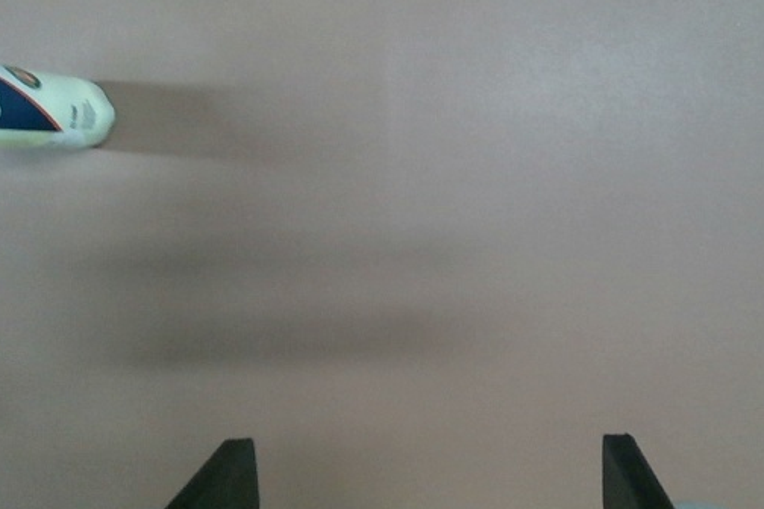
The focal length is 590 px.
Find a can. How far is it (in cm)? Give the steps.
Pixel: (46, 109)
Edge pixels: (48, 73), (48, 146)
Size in pixels = 146 - 73 = 73 px
True size ~ 6.8 cm
Depth = focal length * true size / size in pixels = 590 * 6.8 / 73 = 55.0 cm
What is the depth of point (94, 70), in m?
0.630
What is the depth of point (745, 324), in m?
0.649
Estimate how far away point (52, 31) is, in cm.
62.5
